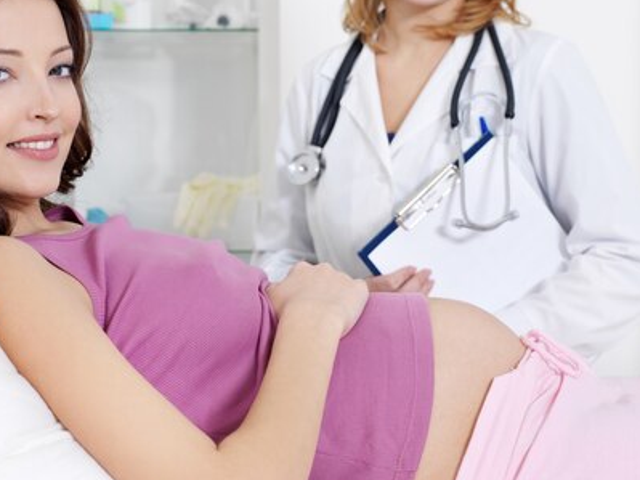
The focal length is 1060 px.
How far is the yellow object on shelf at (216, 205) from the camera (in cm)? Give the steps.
Opposite edges: (179, 191), (256, 191)
Actual size ≈ 16.7 cm
Size in the image = 256 - 179 = 77 px
Depth = focal length × actual size / size in the image = 1060 × 16.7 / 77 = 229.9 cm
